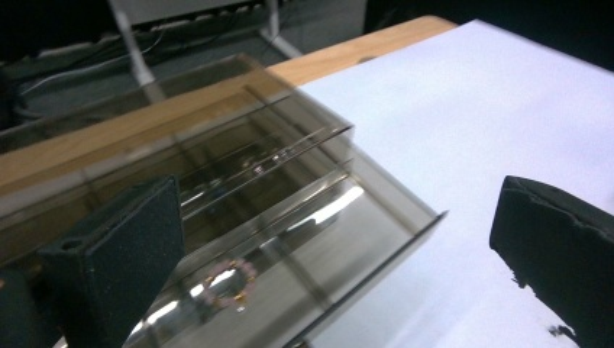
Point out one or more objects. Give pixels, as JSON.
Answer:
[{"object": "small beaded bracelet", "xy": [230, 284]}]

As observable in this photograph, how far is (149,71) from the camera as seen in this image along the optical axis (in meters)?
1.468

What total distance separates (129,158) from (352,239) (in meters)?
0.197

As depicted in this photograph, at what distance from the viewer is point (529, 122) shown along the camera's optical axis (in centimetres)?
38.0

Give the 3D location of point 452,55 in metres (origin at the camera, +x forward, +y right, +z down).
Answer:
(0.487, 0.227, -0.185)

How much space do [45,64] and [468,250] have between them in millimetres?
1883

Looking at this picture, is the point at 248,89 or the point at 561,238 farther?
the point at 248,89

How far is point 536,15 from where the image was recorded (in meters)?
0.679

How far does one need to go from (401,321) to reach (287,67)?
38.4cm

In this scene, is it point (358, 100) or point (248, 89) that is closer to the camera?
point (248, 89)

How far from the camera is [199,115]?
0.904ft

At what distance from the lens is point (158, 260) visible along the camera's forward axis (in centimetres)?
7.7

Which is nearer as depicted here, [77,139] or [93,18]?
[77,139]

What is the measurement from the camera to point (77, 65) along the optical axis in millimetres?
1466

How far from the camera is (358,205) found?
292 mm

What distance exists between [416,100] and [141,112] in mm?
317

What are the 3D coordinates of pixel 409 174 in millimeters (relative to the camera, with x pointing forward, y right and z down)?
(318, 103, 0)

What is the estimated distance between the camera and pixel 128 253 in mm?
66
